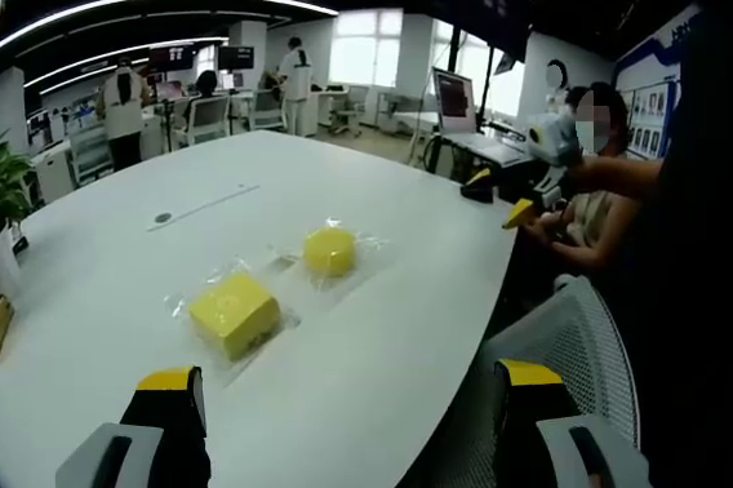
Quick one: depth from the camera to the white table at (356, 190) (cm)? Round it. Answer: 65
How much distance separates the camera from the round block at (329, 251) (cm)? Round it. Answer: 38
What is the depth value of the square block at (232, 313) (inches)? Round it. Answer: 10
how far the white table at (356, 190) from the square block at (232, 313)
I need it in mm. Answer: 455
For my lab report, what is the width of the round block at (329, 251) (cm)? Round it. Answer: 8
